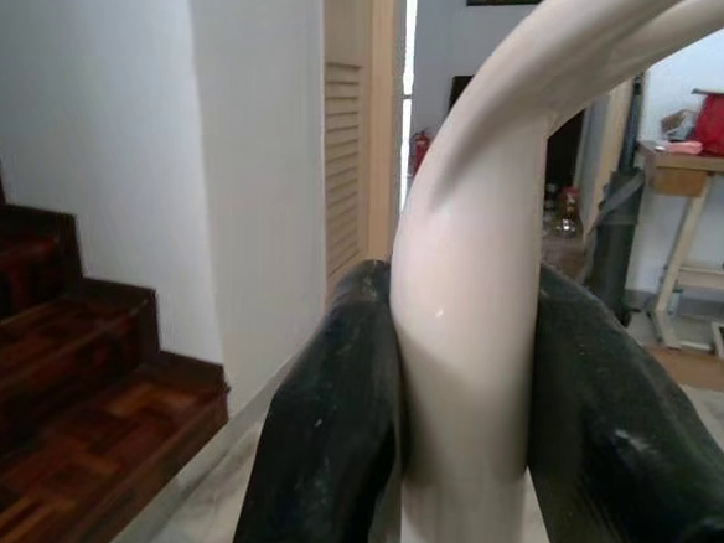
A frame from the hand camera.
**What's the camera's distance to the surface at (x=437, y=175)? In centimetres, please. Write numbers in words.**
six centimetres

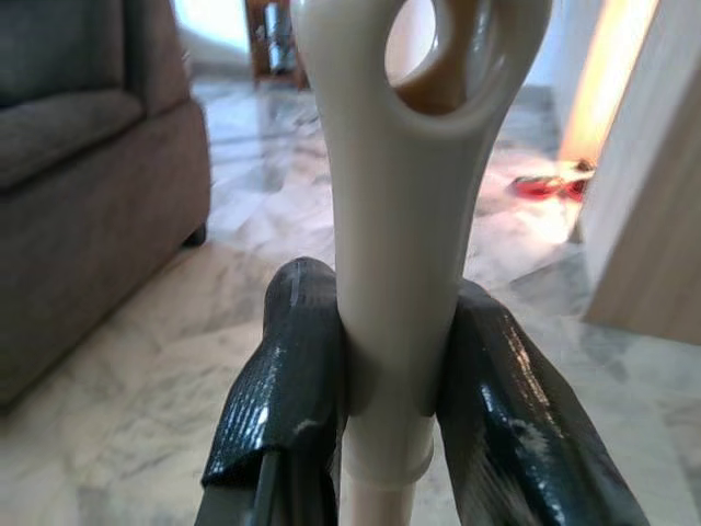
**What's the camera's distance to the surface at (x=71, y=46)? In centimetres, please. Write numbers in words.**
eighty-seven centimetres

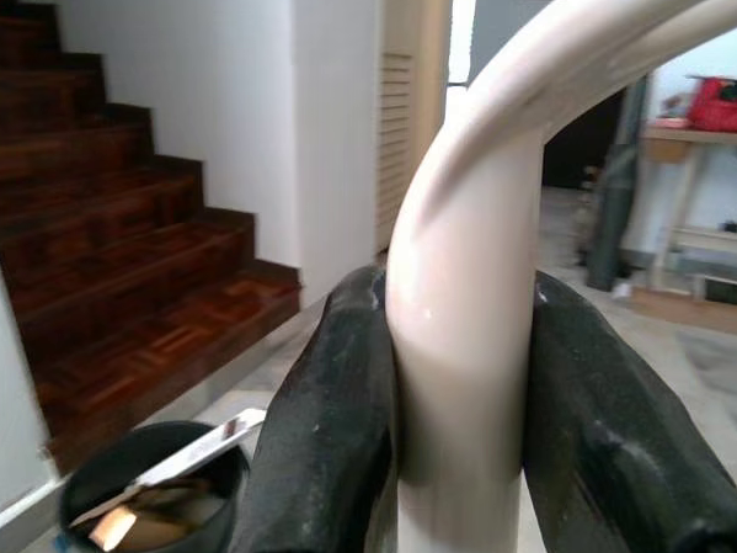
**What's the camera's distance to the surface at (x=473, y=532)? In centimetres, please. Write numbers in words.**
eight centimetres

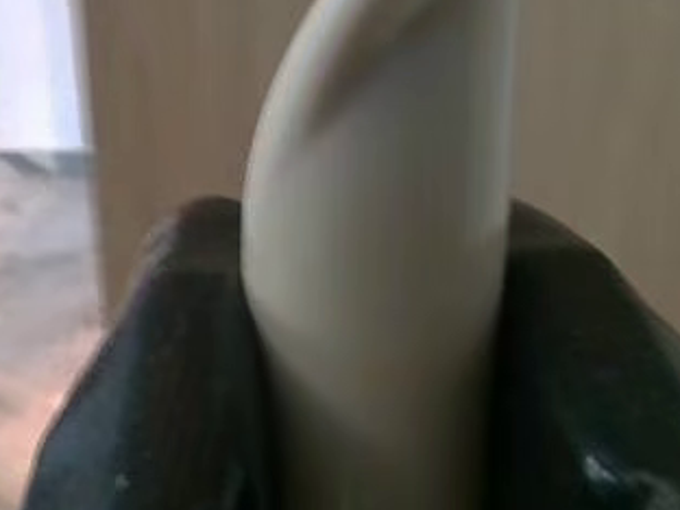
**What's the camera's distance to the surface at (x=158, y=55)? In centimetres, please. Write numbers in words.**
forty-one centimetres

